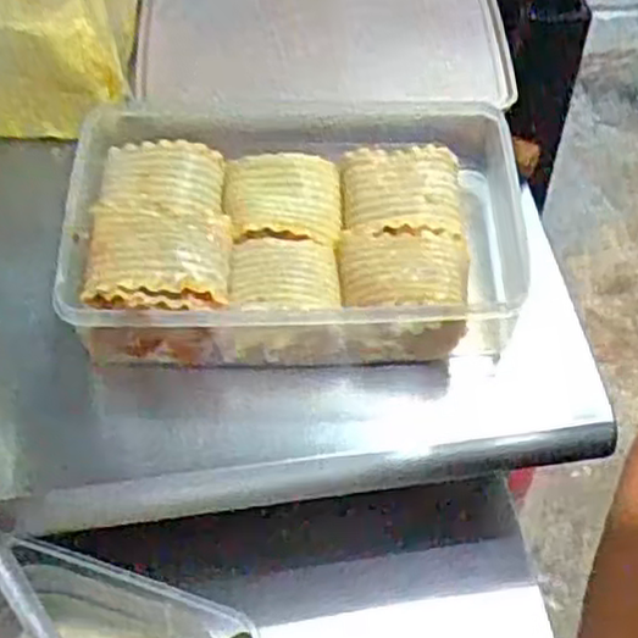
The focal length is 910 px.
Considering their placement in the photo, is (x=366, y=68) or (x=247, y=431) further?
(x=366, y=68)

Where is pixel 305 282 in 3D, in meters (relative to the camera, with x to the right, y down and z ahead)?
(-0.008, -0.022, 0.585)

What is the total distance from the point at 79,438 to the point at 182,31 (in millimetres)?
325

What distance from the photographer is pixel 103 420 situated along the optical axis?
1.870 feet

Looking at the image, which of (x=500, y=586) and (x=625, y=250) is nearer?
(x=500, y=586)

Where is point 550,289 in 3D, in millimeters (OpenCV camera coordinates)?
(160, -20, 622)

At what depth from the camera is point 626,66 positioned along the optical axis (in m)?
2.115

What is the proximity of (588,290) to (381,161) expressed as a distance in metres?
1.201

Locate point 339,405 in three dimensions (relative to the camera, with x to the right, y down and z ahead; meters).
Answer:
(0.014, 0.056, 0.580)

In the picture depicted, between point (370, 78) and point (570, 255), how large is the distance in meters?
1.196

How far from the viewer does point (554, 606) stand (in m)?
1.318

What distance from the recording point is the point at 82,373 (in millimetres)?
595

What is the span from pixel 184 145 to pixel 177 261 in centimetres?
11.4

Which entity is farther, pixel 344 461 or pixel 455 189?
pixel 455 189

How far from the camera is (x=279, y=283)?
0.582 metres

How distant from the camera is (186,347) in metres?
0.572

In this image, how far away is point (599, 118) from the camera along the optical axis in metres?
2.044

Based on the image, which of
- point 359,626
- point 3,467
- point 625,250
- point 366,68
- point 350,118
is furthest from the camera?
point 625,250

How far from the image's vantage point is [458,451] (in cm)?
56.5

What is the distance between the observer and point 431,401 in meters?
0.589

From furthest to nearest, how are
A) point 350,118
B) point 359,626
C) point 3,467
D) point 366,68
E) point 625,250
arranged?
point 625,250 > point 366,68 > point 350,118 > point 359,626 > point 3,467

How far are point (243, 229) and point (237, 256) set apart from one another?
2.4 centimetres

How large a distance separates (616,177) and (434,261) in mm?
1474
